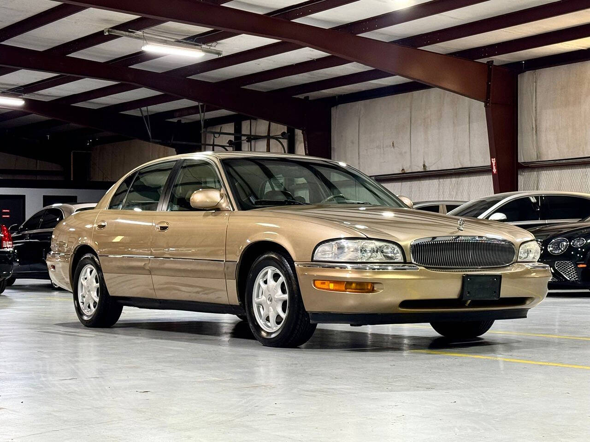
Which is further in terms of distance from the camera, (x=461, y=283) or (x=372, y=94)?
(x=372, y=94)

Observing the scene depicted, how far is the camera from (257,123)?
3072 cm

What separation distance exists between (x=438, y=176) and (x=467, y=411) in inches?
807

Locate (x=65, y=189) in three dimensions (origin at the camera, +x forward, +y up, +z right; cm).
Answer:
(3462, 118, -861)

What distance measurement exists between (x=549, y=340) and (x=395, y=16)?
490 inches

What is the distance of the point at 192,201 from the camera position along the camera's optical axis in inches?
269

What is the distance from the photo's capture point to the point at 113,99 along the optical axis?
29125 mm

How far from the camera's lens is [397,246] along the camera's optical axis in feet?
19.9

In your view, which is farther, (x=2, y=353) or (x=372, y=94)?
(x=372, y=94)

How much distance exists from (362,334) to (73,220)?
297 centimetres

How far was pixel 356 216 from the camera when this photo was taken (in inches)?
252

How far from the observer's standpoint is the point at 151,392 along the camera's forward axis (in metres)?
4.66

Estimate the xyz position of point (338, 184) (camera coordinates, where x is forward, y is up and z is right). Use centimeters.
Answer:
(745, 29, 35)

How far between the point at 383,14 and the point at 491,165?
522cm

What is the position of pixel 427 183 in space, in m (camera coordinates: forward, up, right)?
(24.70, 1.02, 3.53)

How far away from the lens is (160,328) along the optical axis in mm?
8203

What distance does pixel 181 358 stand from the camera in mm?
5977

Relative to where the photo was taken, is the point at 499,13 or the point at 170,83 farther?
the point at 170,83

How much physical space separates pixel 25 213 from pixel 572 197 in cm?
2391

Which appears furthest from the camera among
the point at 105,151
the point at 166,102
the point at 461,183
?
the point at 105,151

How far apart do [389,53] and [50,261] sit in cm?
1193

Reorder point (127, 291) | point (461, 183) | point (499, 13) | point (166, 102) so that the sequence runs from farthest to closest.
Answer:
point (166, 102)
point (461, 183)
point (499, 13)
point (127, 291)

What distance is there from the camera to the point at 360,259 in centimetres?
603
